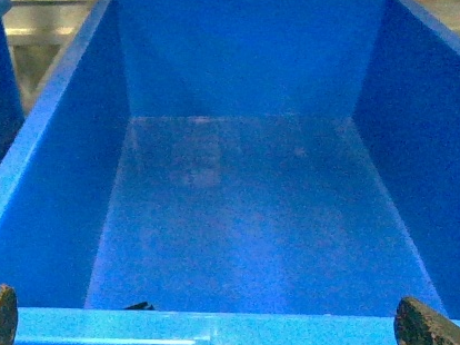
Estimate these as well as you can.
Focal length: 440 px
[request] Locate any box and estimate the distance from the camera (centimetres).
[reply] (259, 329), 16.5 centimeters
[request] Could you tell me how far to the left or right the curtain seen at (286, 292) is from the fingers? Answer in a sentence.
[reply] I can't answer that: there isn't a curtain in the photo.
